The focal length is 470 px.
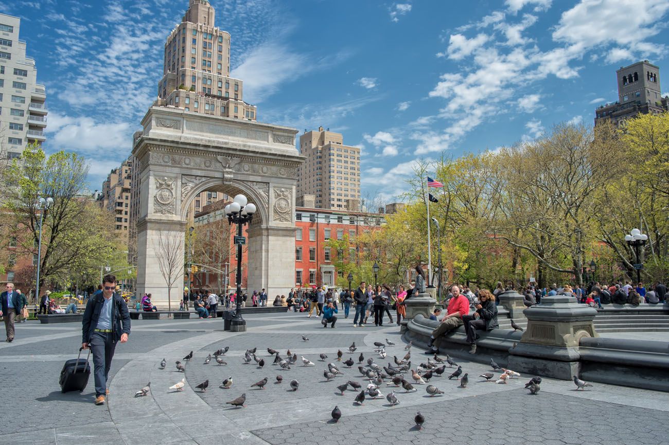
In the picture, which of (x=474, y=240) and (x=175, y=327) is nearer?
(x=175, y=327)

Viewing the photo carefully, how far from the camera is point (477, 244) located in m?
36.8

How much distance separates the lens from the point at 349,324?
807 inches

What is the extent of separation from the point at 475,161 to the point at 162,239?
2545 cm

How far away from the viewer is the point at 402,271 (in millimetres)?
43438

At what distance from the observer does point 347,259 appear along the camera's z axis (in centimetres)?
5819

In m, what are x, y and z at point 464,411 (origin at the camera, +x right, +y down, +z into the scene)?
(1.63, 2.36, 5.89)

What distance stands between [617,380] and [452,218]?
34.4m

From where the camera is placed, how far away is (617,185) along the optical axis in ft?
105

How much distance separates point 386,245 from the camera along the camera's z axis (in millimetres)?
44406

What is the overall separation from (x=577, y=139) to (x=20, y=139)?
8103 cm

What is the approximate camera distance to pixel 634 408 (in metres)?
5.87

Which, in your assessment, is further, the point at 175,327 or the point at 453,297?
the point at 175,327

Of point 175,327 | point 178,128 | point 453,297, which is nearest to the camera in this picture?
point 453,297

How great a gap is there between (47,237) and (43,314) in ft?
48.6

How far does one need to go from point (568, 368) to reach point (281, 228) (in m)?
29.7

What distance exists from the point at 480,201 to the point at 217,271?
25284mm

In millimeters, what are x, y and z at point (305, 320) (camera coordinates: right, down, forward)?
(-1400, 4820, 23188)

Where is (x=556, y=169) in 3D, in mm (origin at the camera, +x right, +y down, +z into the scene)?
(15848, -3783, 33750)

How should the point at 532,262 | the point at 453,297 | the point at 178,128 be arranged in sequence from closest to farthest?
the point at 453,297, the point at 178,128, the point at 532,262

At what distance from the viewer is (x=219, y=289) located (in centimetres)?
6034

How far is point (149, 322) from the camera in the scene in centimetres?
2222

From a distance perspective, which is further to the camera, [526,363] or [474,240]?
[474,240]
